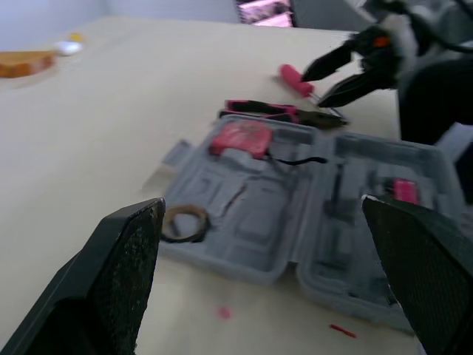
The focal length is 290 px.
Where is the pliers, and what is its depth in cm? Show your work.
Location: (290, 114)
Endpoints: (225, 107), (346, 121)
Size in the image = sqrt((346 - 225)^2 + (121 - 107)^2) = 122 px
Actual size: about 15.9 cm
Distance = focal length * actual size / size in the image = 290 * 15.9 / 122 = 37.8 cm
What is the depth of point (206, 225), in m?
0.243
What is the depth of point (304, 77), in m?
0.404
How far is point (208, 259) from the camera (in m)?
0.220
